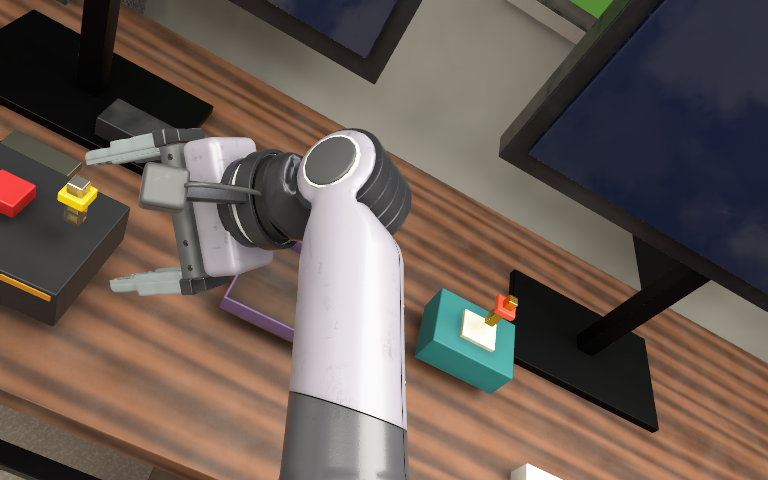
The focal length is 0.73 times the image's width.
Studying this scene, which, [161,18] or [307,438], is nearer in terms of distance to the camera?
[307,438]

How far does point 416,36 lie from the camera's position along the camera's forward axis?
1.196m

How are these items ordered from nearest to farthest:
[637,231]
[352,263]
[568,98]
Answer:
1. [352,263]
2. [568,98]
3. [637,231]

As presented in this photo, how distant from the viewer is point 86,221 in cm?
57.3

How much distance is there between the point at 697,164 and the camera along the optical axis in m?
0.625

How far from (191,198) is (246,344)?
1.200 feet

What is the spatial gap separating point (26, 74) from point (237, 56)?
0.634 meters

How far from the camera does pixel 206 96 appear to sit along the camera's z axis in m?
0.886

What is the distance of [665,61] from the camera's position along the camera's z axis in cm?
55.8

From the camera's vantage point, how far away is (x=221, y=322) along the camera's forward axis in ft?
2.177

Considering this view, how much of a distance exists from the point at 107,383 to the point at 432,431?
37.8cm

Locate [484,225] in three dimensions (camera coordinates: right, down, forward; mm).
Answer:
(181, -26, 1016)

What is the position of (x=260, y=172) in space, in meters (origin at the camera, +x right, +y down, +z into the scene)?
(-0.081, -0.044, 0.370)

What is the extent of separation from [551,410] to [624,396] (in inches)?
5.95

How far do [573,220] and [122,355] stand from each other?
114.6 centimetres

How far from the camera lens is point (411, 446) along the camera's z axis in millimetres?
680

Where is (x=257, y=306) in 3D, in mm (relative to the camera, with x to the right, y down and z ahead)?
(-150, 79, 671)

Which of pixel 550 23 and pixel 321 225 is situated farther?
pixel 550 23

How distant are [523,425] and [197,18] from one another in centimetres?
109.0

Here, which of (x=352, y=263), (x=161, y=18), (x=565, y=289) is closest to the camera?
(x=352, y=263)

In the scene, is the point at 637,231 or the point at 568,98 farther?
the point at 637,231

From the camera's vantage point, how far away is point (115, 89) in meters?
0.787

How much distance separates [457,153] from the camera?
1.371 meters
